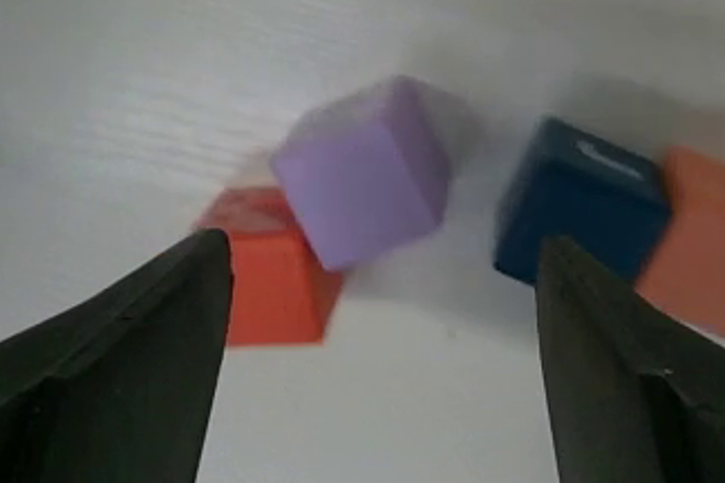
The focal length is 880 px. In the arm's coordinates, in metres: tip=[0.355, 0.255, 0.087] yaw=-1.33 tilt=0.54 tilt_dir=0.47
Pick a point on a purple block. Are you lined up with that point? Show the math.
Purple block: at (365, 173)
Spot straight below the gripper: (416, 158)
Offset right in the image ≈ -0.011 m
Offset up in the image ≈ -0.003 m
Image right, in the arm's axes = (cos(yaw), sin(yaw)) = (cos(-1.33), sin(-1.33)) = (0.238, -0.971)
Image up, in the arm's axes = (-sin(yaw), cos(yaw)) = (0.971, 0.238)
Move = offset right × image right + offset up × image up = -0.011 × (0.238, -0.971) + (-0.003) × (0.971, 0.238) = (-0.006, 0.010) m
New position = tip + move = (0.355, 0.255) + (-0.006, 0.010) = (0.349, 0.265) m
Distance to move = √((-0.006)² + 0.010²) = 0.012 m
Lined up (within 0.02 m)? 0.012 < 0.02, so yes
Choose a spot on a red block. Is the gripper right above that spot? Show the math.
Red block: at (271, 269)
Spot straight below the gripper: (416, 158)
Offset right in the image ≈ -0.034 m
Offset up in the image ≈ -0.029 m
Image right, in the arm's axes = (cos(yaw), sin(yaw)) = (cos(-1.33), sin(-1.33)) = (0.238, -0.971)
Image up, in the arm's axes = (-sin(yaw), cos(yaw)) = (0.971, 0.238)
Move = offset right × image right + offset up × image up = -0.034 × (0.238, -0.971) + (-0.029) × (0.971, 0.238) = (-0.036, 0.026) m
New position = tip + move = (0.355, 0.255) + (-0.036, 0.026) = (0.319, 0.281) m
Distance to move = √((-0.036)² + 0.026²) = 0.044 m
Lined up (within 0.02 m)? 0.044 ≥ 0.02, so no
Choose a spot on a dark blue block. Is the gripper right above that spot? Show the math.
Dark blue block: at (580, 197)
Spot straight below the gripper: (416, 158)
Offset right in the image ≈ 0.035 m
Offset up in the image ≈ -0.007 m
Image right, in the arm's axes = (cos(yaw), sin(yaw)) = (cos(-1.33), sin(-1.33)) = (0.238, -0.971)
Image up, in the arm's axes = (-sin(yaw), cos(yaw)) = (0.971, 0.238)
Move = offset right × image right + offset up × image up = 0.035 × (0.238, -0.971) + (-0.007) × (0.971, 0.238) = (0.002, -0.036) m
New position = tip + move = (0.355, 0.255) + (0.002, -0.036) = (0.357, 0.219) m
Distance to move = √(0.002² + (-0.036)²) = 0.036 m
Lined up (within 0.02 m)? 0.036 ≥ 0.02, so no
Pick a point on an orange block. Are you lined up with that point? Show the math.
Orange block: at (723, 242)
Spot straight below the gripper: (416, 158)
Offset right in the image ≈ 0.066 m
Offset up in the image ≈ -0.015 m
Image right, in the arm's axes = (cos(yaw), sin(yaw)) = (cos(-1.33), sin(-1.33)) = (0.238, -0.971)
Image up, in the arm's axes = (-sin(yaw), cos(yaw)) = (0.971, 0.238)
Move = offset right × image right + offset up × image up = 0.066 × (0.238, -0.971) + (-0.015) × (0.971, 0.238) = (0.001, -0.068) m
New position = tip + move = (0.355, 0.255) + (0.001, -0.068) = (0.356, 0.187) m
Distance to move = √(0.001² + (-0.068)²) = 0.068 m
Lined up (within 0.02 m)? 0.068 ≥ 0.02, so no
